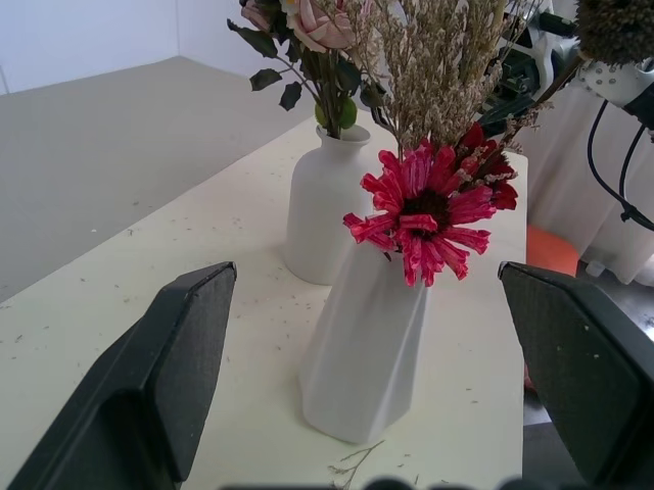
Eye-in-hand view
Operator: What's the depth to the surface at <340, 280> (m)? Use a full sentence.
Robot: The surface at <340, 280> lies at roughly 0.214 meters from the camera.
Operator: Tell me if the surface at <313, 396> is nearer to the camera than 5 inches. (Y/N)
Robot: N.
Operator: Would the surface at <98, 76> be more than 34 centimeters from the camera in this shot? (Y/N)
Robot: Y.
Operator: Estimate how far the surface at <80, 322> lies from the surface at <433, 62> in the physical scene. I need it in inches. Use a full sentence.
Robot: The direct distance between the surface at <433, 62> and the surface at <80, 322> works out to 11.9 inches.
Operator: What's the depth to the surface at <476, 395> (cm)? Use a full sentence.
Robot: The surface at <476, 395> lies at roughly 30.4 centimeters from the camera.
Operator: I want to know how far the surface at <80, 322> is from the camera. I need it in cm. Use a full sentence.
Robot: Looking through the camera, the surface at <80, 322> is about 30.3 centimeters away.
